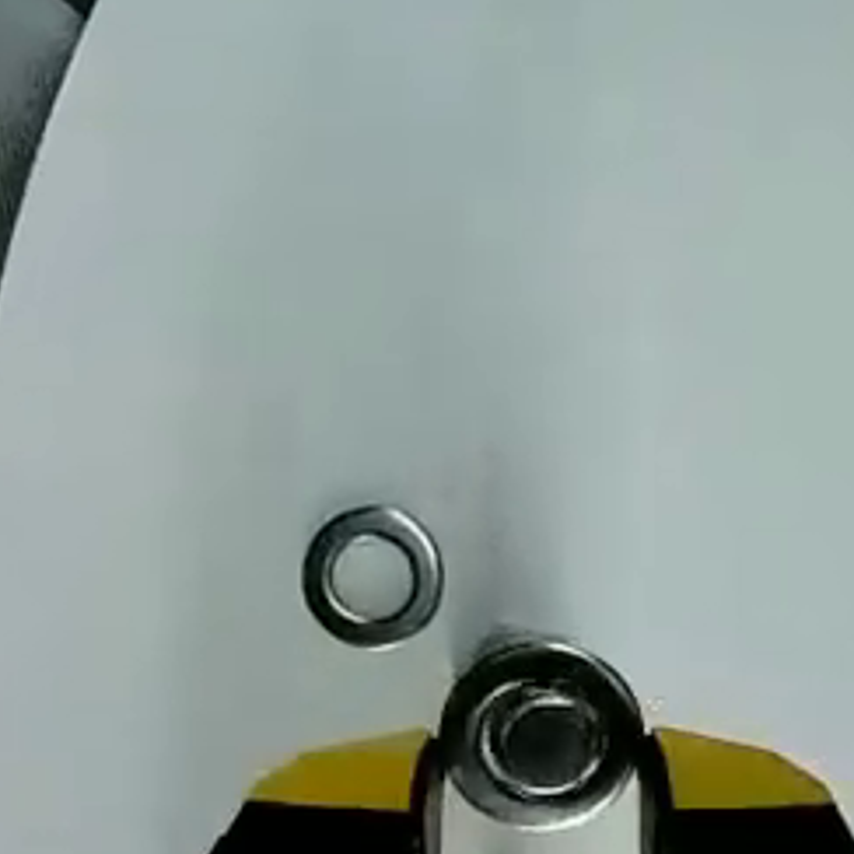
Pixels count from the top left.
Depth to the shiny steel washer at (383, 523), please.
188 mm

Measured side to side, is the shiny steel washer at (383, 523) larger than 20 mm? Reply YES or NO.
YES

